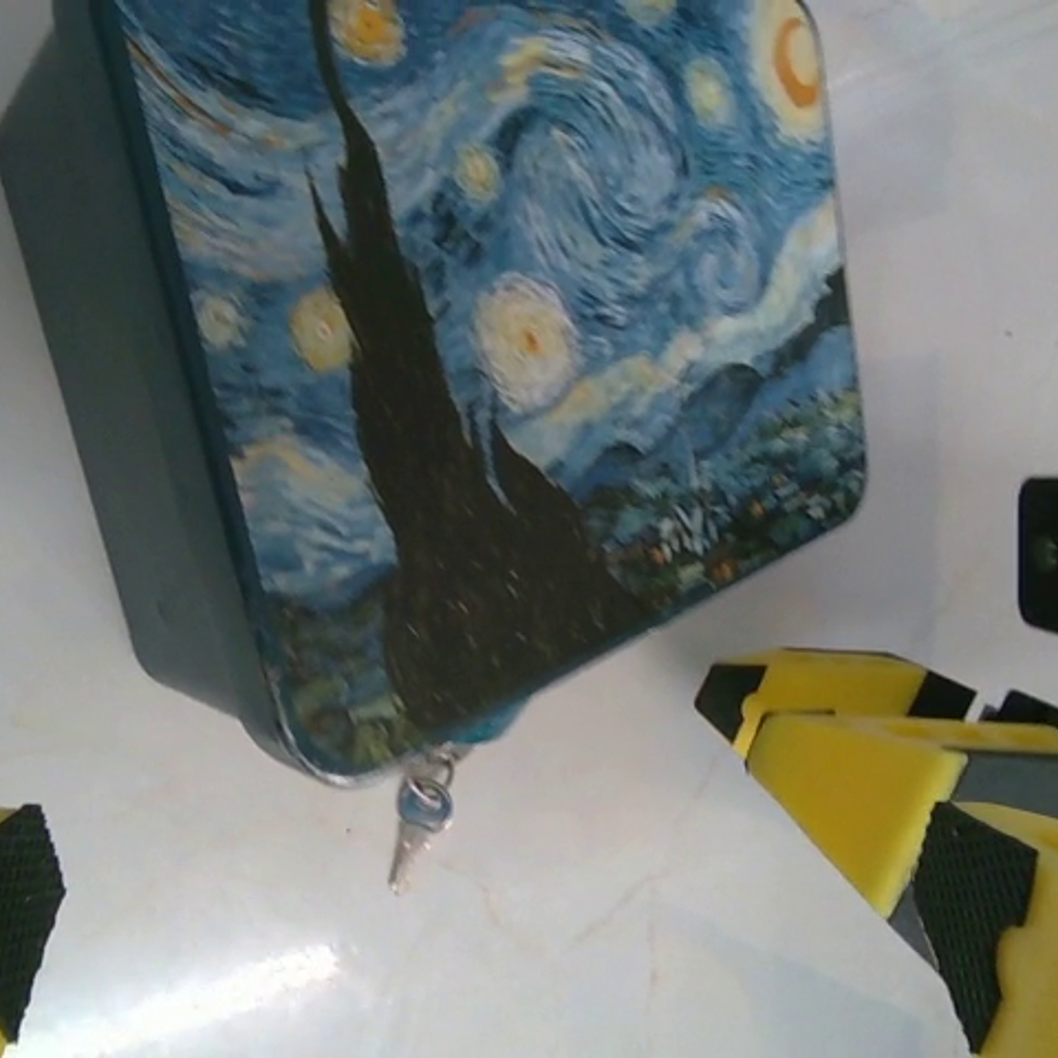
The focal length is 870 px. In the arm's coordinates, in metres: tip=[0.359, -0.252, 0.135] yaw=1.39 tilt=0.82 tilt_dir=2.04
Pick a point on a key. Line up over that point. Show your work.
Key: pixel (424, 799)
Spot straight below the gripper: (299, 775)
Error right in the picture ≈ 0.077 m
Error up in the picture ≈ -0.035 m
Picture right, in the arm's axes = (cos(yaw), sin(yaw)) = (cos(1.39), sin(1.39)) = (0.180, 0.984)
Picture up, in the arm's axes = (-sin(yaw), cos(yaw)) = (-0.984, 0.180)
Move = error right * picture right + error up * picture up = 0.077 * (0.180, 0.984) + (-0.035) * (-0.984, 0.180) = (0.048, 0.069) m
Target = tip + move = (0.359, -0.252) + (0.048, 0.069) = (0.407, -0.183) m
Length of the move = sqrt(0.048^2 + 0.069^2) = 0.084 m
Lined up before moving (within 0.02 m)? 0.084 >= 0.02, so no
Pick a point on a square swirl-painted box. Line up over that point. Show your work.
Square swirl-painted box: pixel (444, 303)
Spot straight below the gripper: (299, 775)
Error right in the picture ≈ 0.025 m
Error up in the picture ≈ 0.072 m
Picture right, in the arm's axes = (cos(yaw), sin(yaw)) = (cos(1.39), sin(1.39)) = (0.180, 0.984)
Picture up, in the arm's axes = (-sin(yaw), cos(yaw)) = (-0.984, 0.180)
Move = error right * picture right + error up * picture up = 0.025 * (0.180, 0.984) + 0.072 * (-0.984, 0.180) = (-0.066, 0.038) m
Target = tip + move = (0.359, -0.252) + (-0.066, 0.038) = (0.293, -0.214) m
Length of the move = sqrt((-0.066)^2 + 0.038^2) = 0.076 m
Lined up before moving (within 0.02 m)? 0.076 >= 0.02, so no
